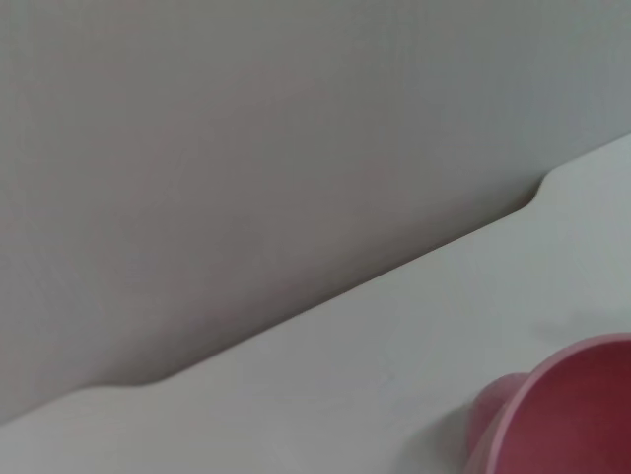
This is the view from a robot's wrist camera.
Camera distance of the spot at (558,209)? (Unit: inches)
The depth is 18.8 in.
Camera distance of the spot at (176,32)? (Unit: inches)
The depth is 10.7 in.
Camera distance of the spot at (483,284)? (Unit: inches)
The depth is 16.8 in.
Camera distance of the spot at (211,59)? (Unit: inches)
The depth is 11.3 in.
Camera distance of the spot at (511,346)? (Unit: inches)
The depth is 15.2 in.
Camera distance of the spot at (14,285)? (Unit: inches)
The depth is 12.2 in.
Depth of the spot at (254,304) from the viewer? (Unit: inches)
Looks like 16.6 in.
